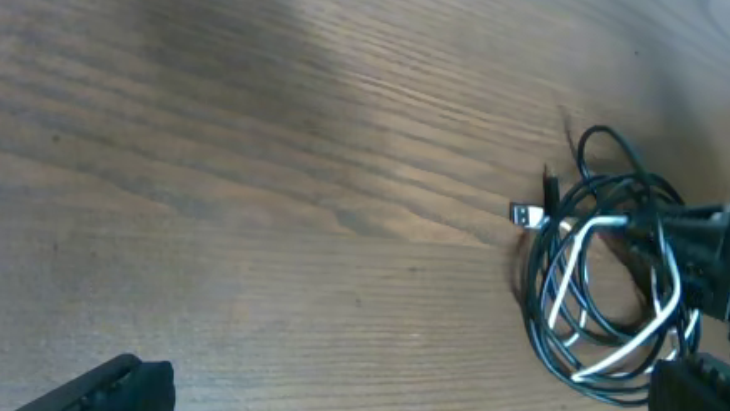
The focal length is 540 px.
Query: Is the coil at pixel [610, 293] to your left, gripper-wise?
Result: no
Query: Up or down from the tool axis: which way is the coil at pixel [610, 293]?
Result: down
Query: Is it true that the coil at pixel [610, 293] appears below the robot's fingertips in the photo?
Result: no
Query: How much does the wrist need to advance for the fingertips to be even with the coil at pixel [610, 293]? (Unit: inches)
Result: approximately 9.7 inches
